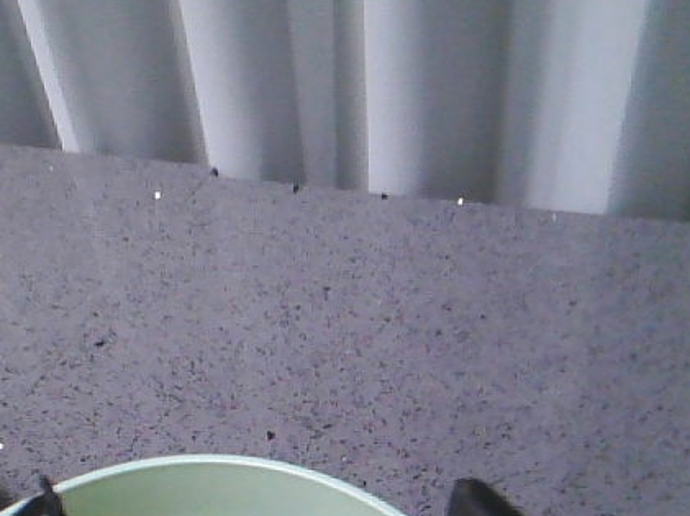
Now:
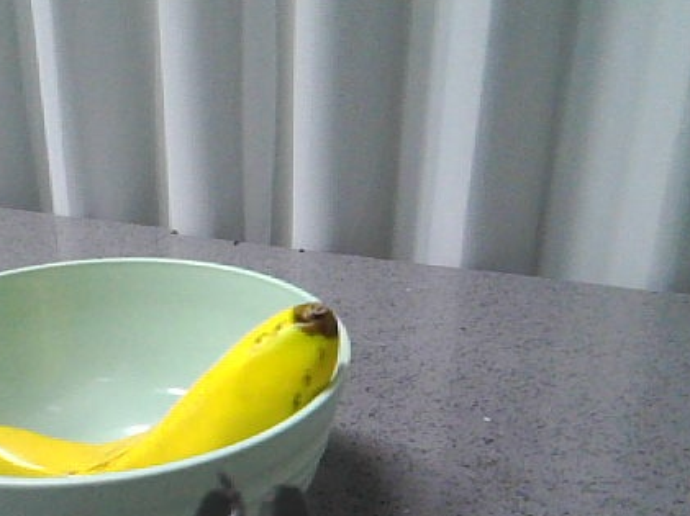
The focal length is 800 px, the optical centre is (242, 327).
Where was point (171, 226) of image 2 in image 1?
[208, 162]
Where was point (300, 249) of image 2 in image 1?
[382, 194]
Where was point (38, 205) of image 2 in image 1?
[40, 133]
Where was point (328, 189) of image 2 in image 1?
[415, 115]
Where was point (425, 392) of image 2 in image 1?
[604, 510]
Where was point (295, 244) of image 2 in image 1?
[373, 185]
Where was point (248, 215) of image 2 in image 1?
[305, 143]
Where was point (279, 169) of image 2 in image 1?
[344, 86]
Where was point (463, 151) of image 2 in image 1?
[615, 63]
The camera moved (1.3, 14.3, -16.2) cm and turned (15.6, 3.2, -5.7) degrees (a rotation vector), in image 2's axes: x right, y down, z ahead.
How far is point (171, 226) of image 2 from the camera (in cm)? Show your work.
Same point in image 1: (208, 162)
Lens distortion: small
With the camera's turn undone = (208, 162) rotated by (-15.6, -3.2, 5.7) degrees = (170, 377)
Shift in y = 377 - 226 = 151 px
Pixels from centre = 377 - 327 = 50 px
Depth = (focal length × move down - pixels from centre × move ahead) / shift = (800 × 14.3 - 50 × (-16.2)) / 151 = (11440 - (-810)) / 151 = 12250 / 151 = 81.1 cm
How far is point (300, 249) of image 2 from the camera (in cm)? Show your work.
Same point in image 1: (382, 194)
Lens distortion: small
With the camera's turn undone = (382, 194) rotated by (-15.6, -3.2, 5.7) degrees = (337, 425)
Shift in y = 425 - 249 = 176 px
Pixels from centre = 425 - 327 = 98 px
Depth = (focal length × move down - pixels from centre × move ahead) / shift = (800 × 14.3 - 98 × (-16.2)) / 176 = (11440 - (-1587.6)) / 176 = 13027.6 / 176 = 74.0 cm
